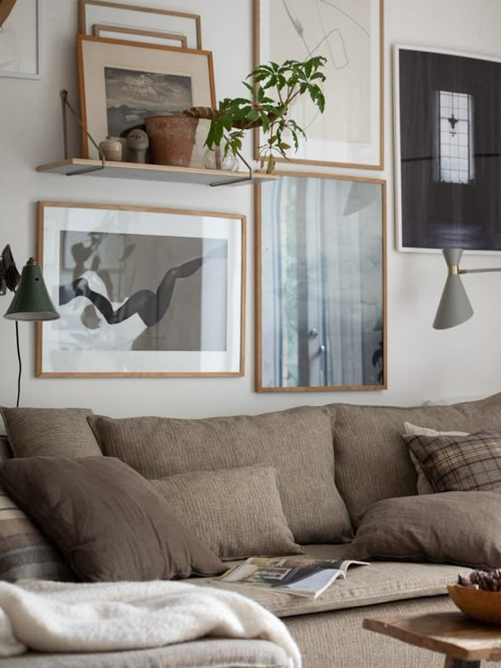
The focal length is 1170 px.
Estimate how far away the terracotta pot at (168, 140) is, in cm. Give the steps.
Edges: (172, 115), (172, 166)
Real size: about 17.5 cm
Size in pixels = 166 - 115 = 51 px
Depth = focal length * real size / size in pixels = 1170 * 17.5 / 51 = 401.5 cm
